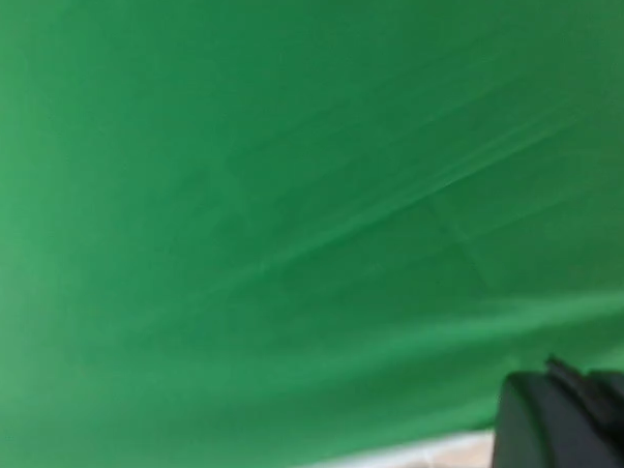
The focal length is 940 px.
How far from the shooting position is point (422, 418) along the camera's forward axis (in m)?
0.753

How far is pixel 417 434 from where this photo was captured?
75.5 centimetres

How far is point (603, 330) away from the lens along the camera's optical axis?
0.713 meters

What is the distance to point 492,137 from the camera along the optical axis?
680 millimetres

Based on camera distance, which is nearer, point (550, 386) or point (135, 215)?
point (550, 386)

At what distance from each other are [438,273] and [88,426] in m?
0.321

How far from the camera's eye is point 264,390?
2.500 ft

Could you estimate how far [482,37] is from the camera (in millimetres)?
655

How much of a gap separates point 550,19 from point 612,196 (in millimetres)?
134

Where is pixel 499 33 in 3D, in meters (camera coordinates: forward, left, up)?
(0.654, -0.127, 0.137)

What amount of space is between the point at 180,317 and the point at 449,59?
0.288 metres

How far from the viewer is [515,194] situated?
69.3 cm

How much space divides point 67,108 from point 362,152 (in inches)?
8.79

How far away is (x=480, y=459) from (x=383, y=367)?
9.7cm

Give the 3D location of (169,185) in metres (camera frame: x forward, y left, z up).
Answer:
(0.710, 0.109, 0.037)

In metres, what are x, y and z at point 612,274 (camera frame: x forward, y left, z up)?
(0.703, -0.214, -0.029)

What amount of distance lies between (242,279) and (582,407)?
0.637m

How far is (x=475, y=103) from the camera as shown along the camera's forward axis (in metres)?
0.672

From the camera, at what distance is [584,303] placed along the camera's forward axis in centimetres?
71.0

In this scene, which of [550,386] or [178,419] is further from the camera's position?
[178,419]

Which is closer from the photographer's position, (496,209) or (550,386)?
(550,386)
